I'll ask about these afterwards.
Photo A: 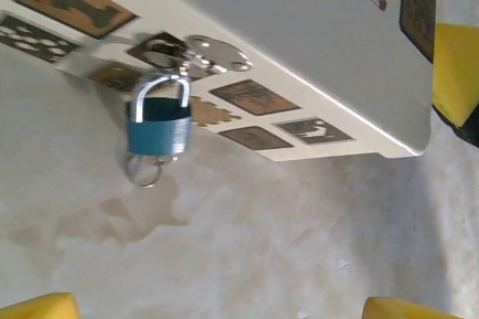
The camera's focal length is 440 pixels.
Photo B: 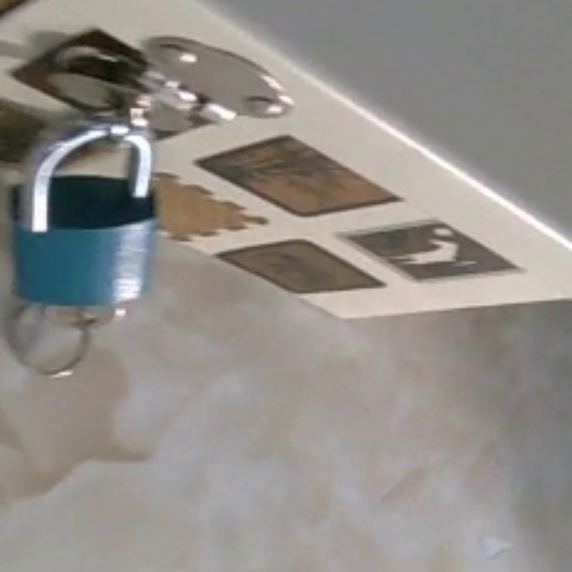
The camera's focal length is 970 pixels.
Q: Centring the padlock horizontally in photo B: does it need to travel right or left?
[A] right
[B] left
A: A
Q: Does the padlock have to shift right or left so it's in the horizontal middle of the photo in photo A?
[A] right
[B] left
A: A
